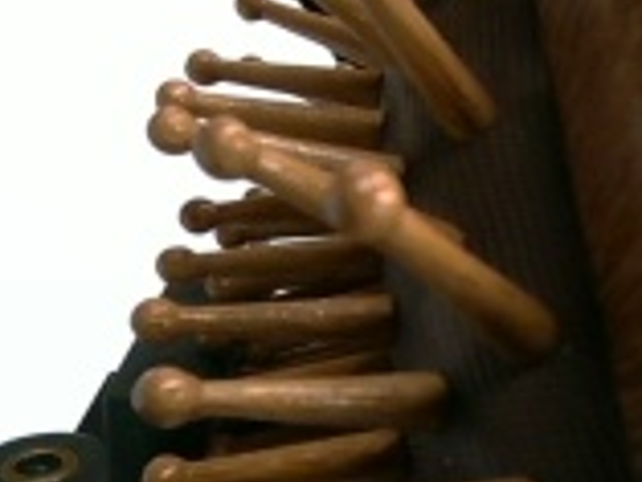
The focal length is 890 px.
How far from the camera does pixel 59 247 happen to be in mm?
357

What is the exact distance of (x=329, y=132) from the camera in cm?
10.0

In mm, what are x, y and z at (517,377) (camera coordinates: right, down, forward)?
(16, 11, 70)

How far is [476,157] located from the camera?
79mm

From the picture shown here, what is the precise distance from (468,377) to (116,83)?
0.383 meters

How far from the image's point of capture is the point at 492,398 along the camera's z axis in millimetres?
73

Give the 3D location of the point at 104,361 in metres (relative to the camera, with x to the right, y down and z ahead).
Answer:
(-0.082, 0.046, 0.340)

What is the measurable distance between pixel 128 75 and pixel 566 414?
1.332ft

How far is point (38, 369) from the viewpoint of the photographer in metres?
0.319

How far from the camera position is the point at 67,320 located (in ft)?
1.114

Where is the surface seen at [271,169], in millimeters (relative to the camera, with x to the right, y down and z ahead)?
(-4, -6, 82)

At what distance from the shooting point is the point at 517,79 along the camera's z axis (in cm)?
7.5

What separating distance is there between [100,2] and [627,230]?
44.1 centimetres

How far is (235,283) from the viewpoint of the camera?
10.3 cm

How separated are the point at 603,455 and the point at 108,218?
1.119 feet

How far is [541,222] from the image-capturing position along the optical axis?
6.9 centimetres
